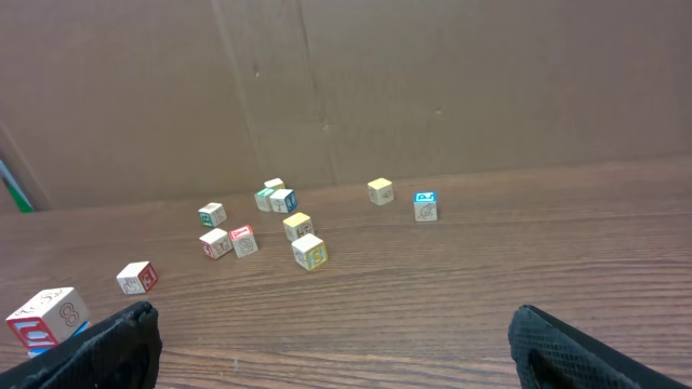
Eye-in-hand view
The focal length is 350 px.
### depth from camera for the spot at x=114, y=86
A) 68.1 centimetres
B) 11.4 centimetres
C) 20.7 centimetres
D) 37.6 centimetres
A

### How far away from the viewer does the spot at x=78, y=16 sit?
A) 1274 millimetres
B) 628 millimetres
B

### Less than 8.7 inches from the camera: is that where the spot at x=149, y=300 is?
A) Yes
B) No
B

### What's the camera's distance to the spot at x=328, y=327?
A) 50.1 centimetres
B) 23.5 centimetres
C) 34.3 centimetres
C

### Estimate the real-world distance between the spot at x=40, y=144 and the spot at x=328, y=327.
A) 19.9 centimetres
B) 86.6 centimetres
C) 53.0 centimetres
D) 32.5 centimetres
B

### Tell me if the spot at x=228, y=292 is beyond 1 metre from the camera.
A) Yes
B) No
B

